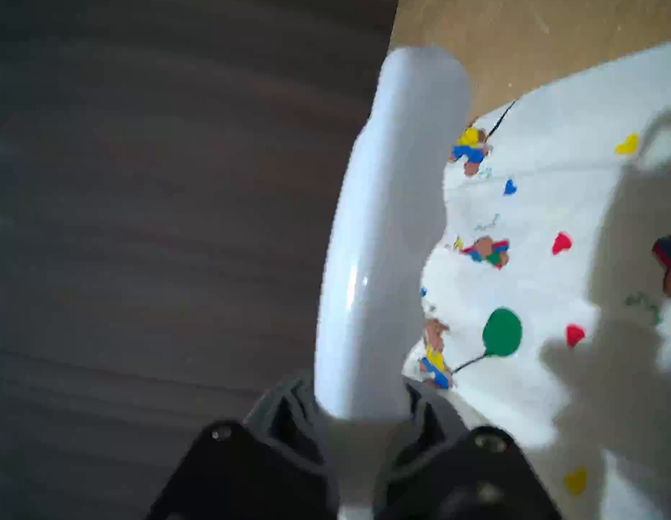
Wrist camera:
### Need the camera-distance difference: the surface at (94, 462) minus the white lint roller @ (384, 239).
Approximately 100.9 cm.

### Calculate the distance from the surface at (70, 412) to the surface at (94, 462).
The distance is about 20.8 cm.

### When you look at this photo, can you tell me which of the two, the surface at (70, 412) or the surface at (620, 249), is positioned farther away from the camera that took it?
the surface at (70, 412)

